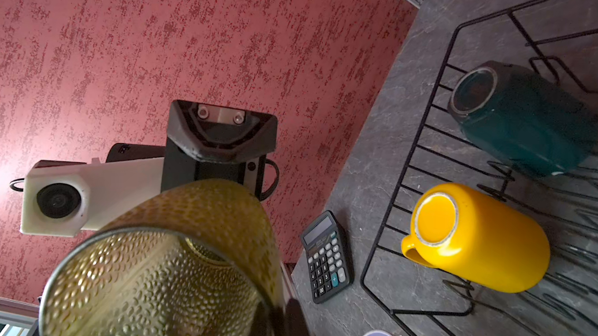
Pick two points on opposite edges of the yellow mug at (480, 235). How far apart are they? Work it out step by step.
Physical size ≈ 7.5 cm
Endpoints: (466, 279), (493, 198)
Apparent size = √((493 − 466)² + (279 − 198)²) = 85 px
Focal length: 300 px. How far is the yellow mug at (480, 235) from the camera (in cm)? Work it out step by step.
Distance from the camera = focal length × physical size ÷ apparent size = 300 × 7.5 ÷ 85 = 26.5 cm
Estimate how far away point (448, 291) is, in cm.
38.3
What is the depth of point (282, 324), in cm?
8.3
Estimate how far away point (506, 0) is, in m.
0.462
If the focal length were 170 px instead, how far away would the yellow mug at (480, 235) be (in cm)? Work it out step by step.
Distance from the camera = focal length × physical size ÷ apparent size = 170 × 7.5 ÷ 85 = 15.0 cm
